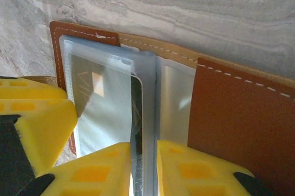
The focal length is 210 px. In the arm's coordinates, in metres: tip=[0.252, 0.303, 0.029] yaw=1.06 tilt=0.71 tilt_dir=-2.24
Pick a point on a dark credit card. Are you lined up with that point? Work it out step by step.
Dark credit card: pixel (137, 114)
Where the gripper would land, going straight down: (143, 151)
Error right in the picture ≈ -0.003 m
Error up in the picture ≈ 0.018 m
Picture right, in the arm's axes = (cos(yaw), sin(yaw)) = (cos(1.06), sin(1.06)) = (0.489, 0.872)
Picture up, in the arm's axes = (-sin(yaw), cos(yaw)) = (-0.872, 0.489)
Move = error right × picture right + error up × picture up = -0.003 × (0.489, 0.872) + 0.018 × (-0.872, 0.489) = (-0.017, 0.006) m
Target = tip + move = (0.252, 0.303) + (-0.017, 0.006) = (0.235, 0.309) m
Distance to move = √((-0.017)² + 0.006²) = 0.018 m
Lined up (within 0.02 m)? 0.018 < 0.02, so yes
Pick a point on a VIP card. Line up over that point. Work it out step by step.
VIP card: pixel (100, 98)
Where the gripper would land, going straight down: (143, 151)
Error right in the picture ≈ -0.027 m
Error up in the picture ≈ 0.018 m
Picture right, in the arm's axes = (cos(yaw), sin(yaw)) = (cos(1.06), sin(1.06)) = (0.489, 0.872)
Picture up, in the arm's axes = (-sin(yaw), cos(yaw)) = (-0.872, 0.489)
Move = error right × picture right + error up × picture up = -0.027 × (0.489, 0.872) + 0.018 × (-0.872, 0.489) = (-0.029, -0.015) m
Target = tip + move = (0.252, 0.303) + (-0.029, -0.015) = (0.223, 0.288) m
Distance to move = √((-0.029)² + (-0.015)²) = 0.033 m
Lined up already (within 0.02 m)? 0.033 ≥ 0.02, so no
